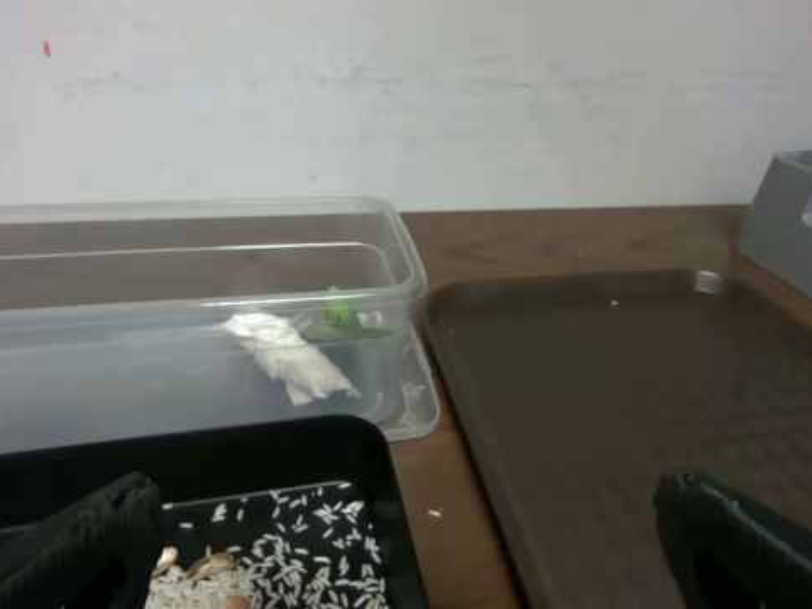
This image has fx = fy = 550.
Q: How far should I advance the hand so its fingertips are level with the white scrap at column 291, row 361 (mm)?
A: 180 millimetres forward.
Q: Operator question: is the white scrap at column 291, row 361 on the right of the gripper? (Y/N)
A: N
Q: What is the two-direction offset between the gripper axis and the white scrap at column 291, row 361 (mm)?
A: 61 millimetres left and 84 millimetres down.
